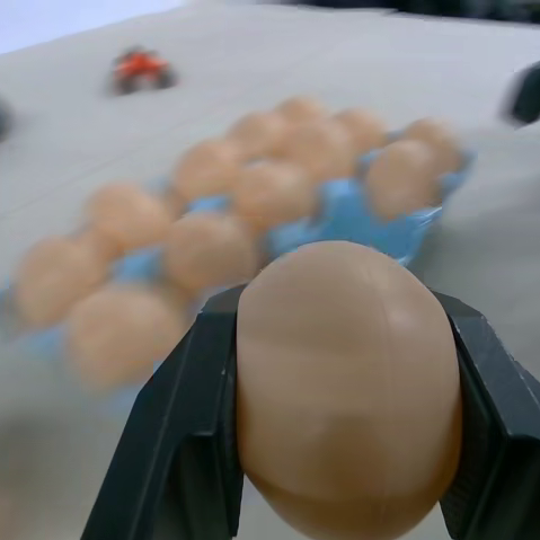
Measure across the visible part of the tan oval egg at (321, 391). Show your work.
True size ≈ 3.3 cm
Edge pixels: (237, 391), (460, 391)
Size in the image = 460 - 237 = 223 px
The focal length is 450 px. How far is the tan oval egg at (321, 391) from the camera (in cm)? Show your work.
Depth = focal length × true size / size in the image = 450 × 3.3 / 223 = 6.7 cm
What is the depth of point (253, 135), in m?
0.257
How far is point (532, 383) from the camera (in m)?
0.063
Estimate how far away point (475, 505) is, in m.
0.061
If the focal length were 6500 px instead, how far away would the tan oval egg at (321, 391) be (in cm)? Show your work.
Depth = focal length × true size / size in the image = 6500 × 3.3 / 223 = 96.2 cm
